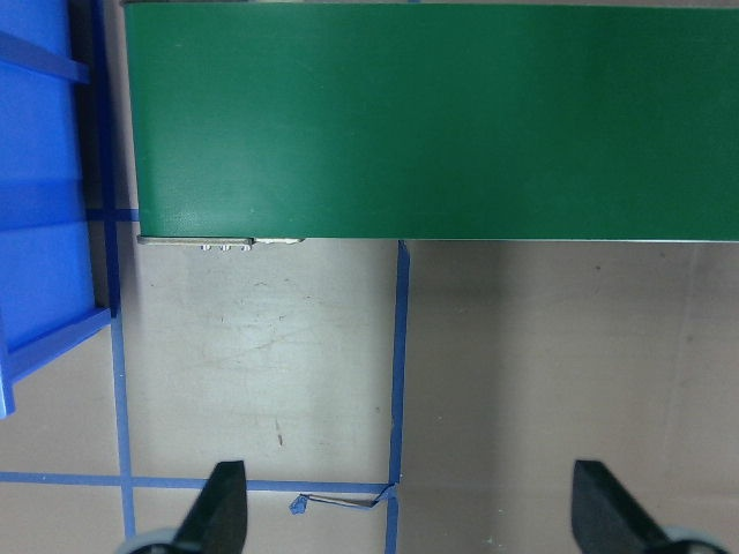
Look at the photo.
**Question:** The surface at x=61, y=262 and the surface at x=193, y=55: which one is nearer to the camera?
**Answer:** The surface at x=193, y=55.

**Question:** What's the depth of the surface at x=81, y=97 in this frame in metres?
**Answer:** 0.422 metres.

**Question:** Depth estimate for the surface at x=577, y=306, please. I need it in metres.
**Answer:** 0.459 metres.

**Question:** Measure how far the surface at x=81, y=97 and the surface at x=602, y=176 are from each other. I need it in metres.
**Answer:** 0.397 metres.

